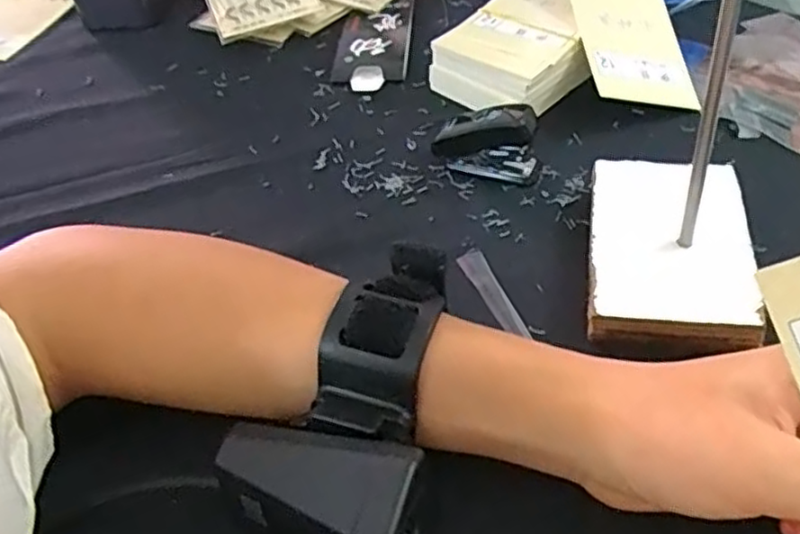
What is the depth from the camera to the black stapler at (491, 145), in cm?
37.2
